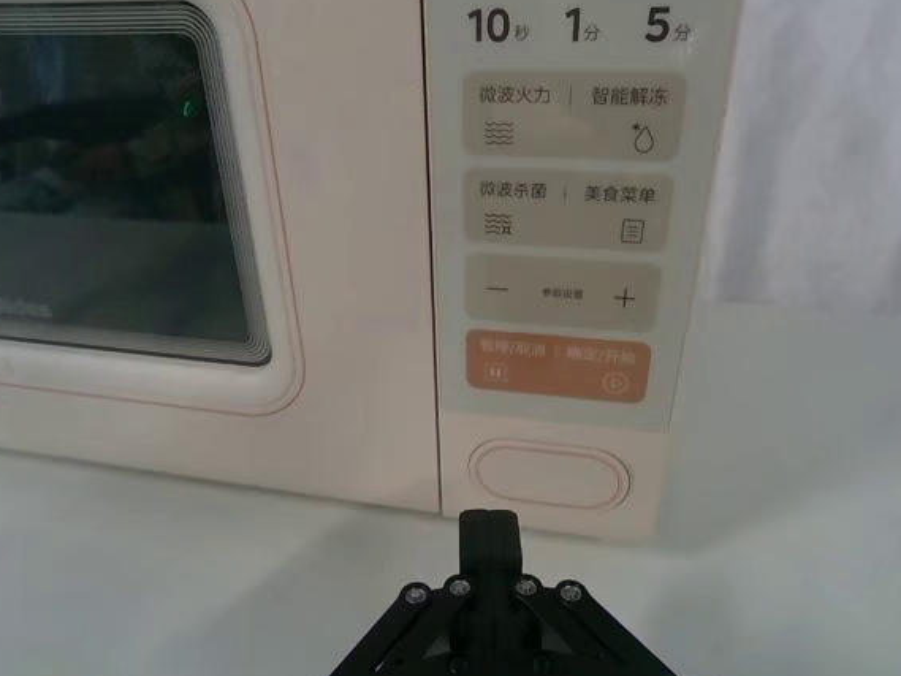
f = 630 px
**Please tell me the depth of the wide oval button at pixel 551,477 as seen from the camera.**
22.5 centimeters

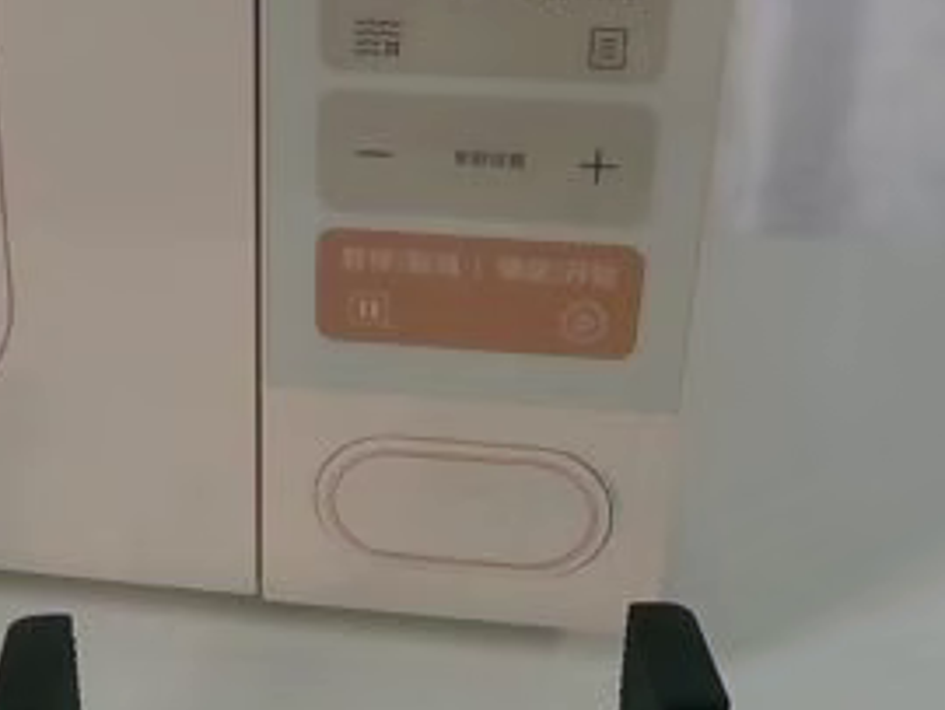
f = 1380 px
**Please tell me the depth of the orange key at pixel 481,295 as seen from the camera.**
25.2 centimeters

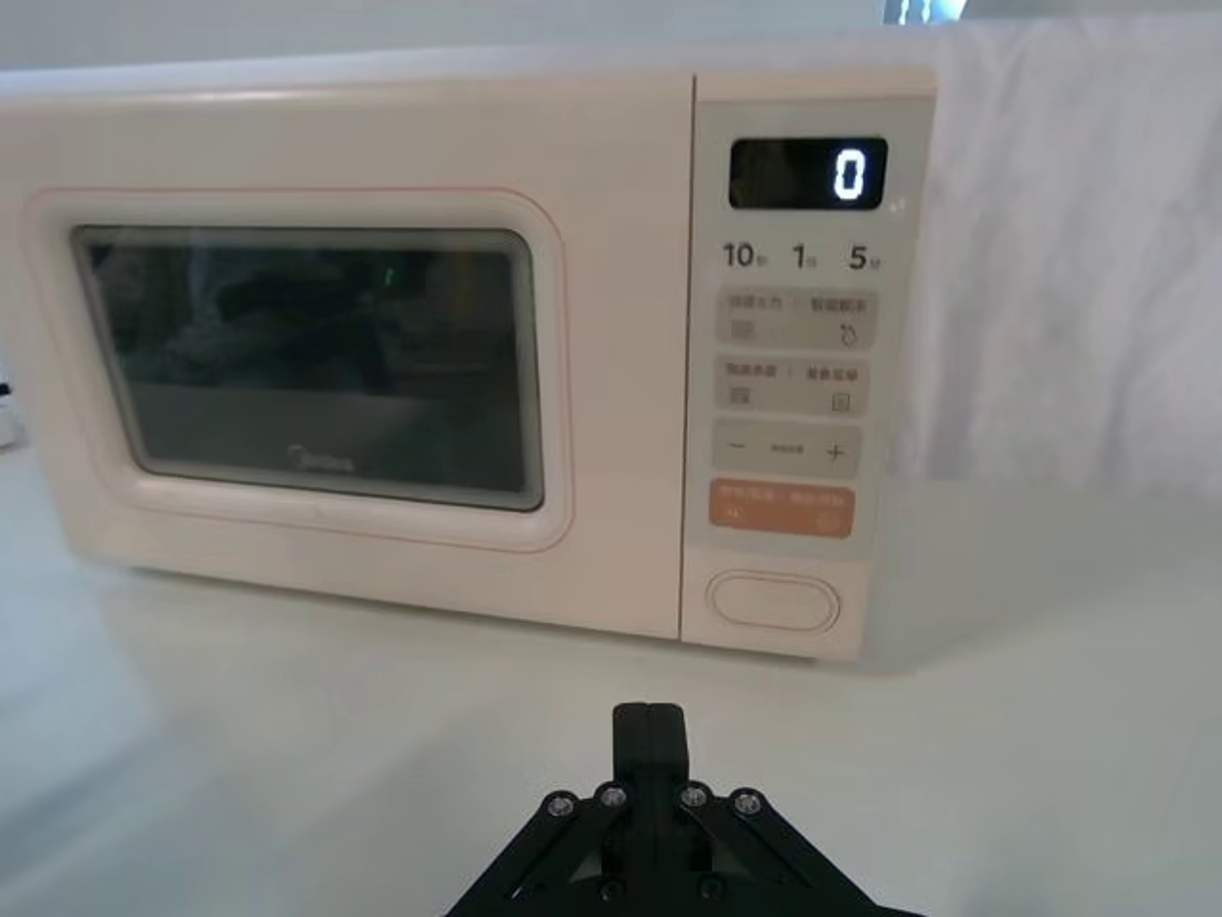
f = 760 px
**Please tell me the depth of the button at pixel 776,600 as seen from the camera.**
32.8 centimeters

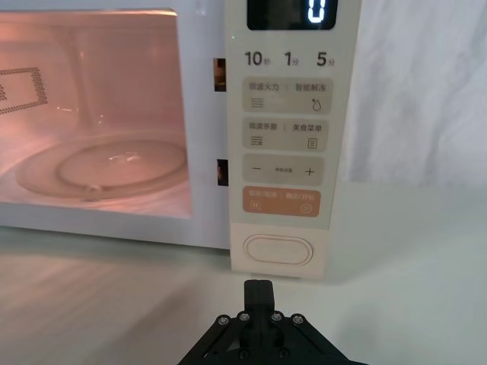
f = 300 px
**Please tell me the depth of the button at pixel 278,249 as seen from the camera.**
25.0 centimeters

